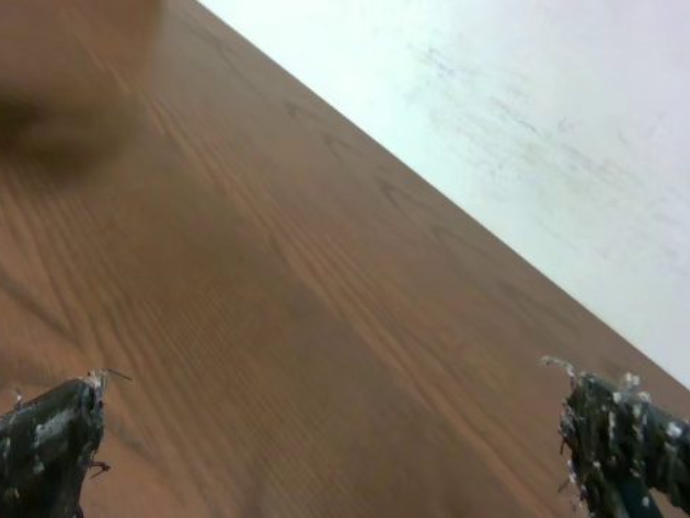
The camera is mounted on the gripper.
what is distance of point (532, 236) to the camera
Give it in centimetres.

61.6

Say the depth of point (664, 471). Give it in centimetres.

6.7

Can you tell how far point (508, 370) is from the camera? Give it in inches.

16.6

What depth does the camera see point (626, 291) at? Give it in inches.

22.2

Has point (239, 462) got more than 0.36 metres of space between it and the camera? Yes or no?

No

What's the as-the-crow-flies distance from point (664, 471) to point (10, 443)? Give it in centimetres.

9.7

